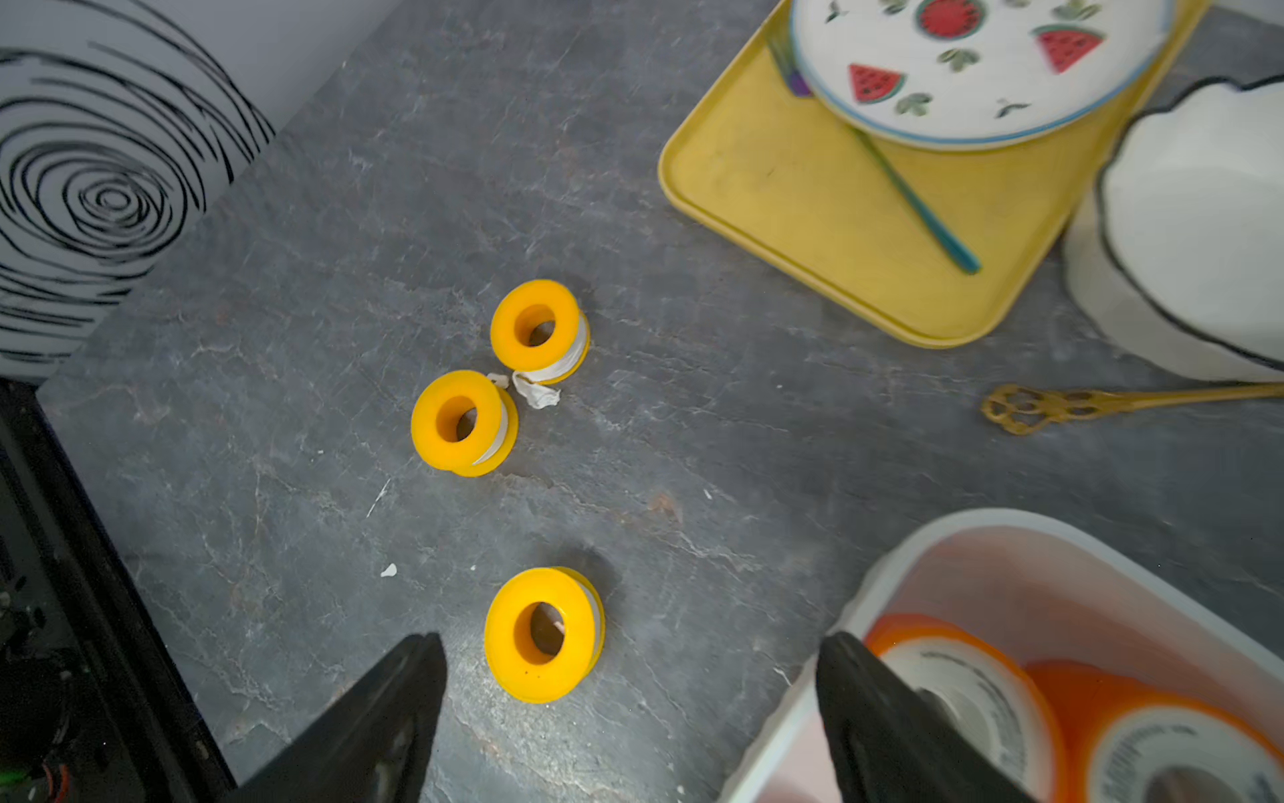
(1) Should the yellow spool seen at (537, 676) go down or up in the frame in order to reach the yellow-flanged spool seen at (452, 450)?
Solution: Up
(2) In comparison with the gold fork seen at (1018, 408), is the yellow-flanged spool seen at (452, 450) positioned left or right in the photo?
Solution: Left
(3) In the frame, which way do you look from the yellow spool seen at (537, 676) to find the gold fork seen at (1018, 408): down or up?
Solution: Up
(4) With the yellow spool seen at (537, 676) as the reference, is the gold fork seen at (1018, 408) to its left or right in the image?
Solution: Right
(5) From this view, does the yellow spool seen at (537, 676) appear narrower than 10 centimetres? (yes/no)
Solution: Yes
